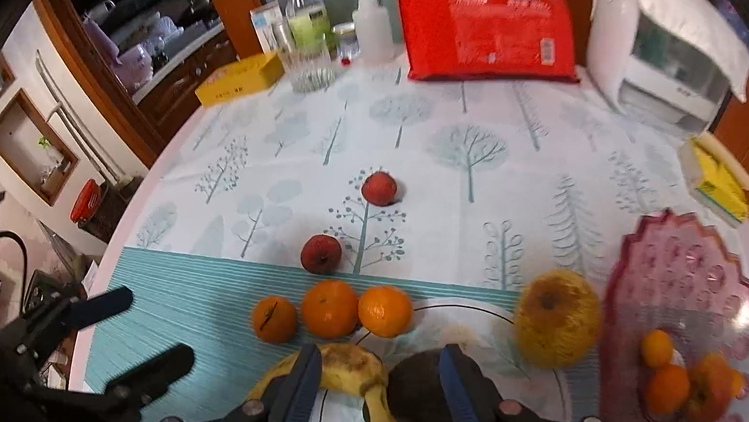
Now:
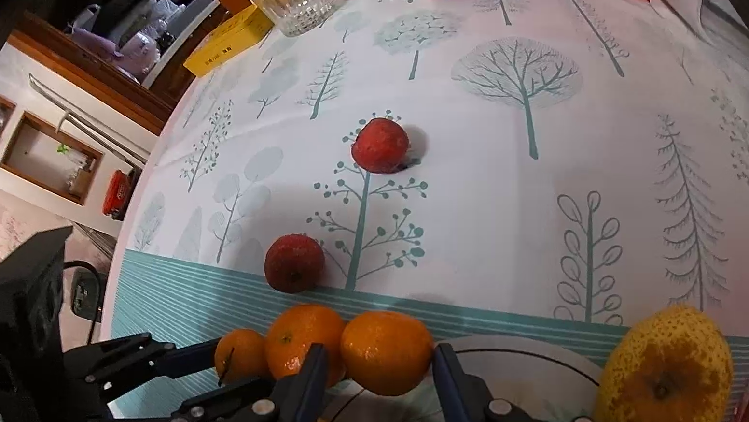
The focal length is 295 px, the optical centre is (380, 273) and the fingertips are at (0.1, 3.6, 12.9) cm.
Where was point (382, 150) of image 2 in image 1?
[383, 191]
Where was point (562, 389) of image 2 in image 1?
[491, 327]
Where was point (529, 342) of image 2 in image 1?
[468, 301]
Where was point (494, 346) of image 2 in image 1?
[448, 303]
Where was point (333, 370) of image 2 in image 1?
[352, 322]
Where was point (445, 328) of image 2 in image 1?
[418, 294]
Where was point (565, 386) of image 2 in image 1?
[493, 325]
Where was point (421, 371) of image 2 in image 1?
[405, 321]
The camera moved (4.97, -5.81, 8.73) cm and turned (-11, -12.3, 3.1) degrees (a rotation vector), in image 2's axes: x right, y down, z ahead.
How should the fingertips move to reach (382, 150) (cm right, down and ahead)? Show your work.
In image 1: (383, 191)
Lens distortion: small
With the camera's turn undone = (383, 191) rotated by (11, 12.3, -3.1) degrees = (444, 121)
Disparity in x = 444 - 382 = 62 px
Pixels from centre = 444 - 380 = 64 px
Depth = (focal length * move right - pixels from centre * move ahead) / disparity = (295 * 4.97 - 64 * 8.73) / 62 = (1466.15 - 558.72) / 62 = 907.43 / 62 = 14.6 cm
Right of the camera ~ 0.1 cm
Down from the camera ~ -6.5 cm
From the fingertips = (right, down, depth) - fingertips = (0.1, -6.5, 14.6) - (0.1, 3.6, 12.9) = (0.0, -10.1, 1.7) cm
Would the fingertips close on that exact spot? no
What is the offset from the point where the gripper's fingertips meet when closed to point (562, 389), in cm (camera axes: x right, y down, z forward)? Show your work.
In image 1: (491, 327)
Lens distortion: too large to triangulate
Estimated depth ~ 11.2 cm
Right of the camera ~ 8.6 cm
Down from the camera ~ 5.5 cm
From the fingertips = (right, down, depth) - fingertips = (8.6, 5.5, 11.2) - (0.1, 3.6, 12.9) = (8.5, 1.9, -1.7) cm
Would the fingertips close on that exact spot? no
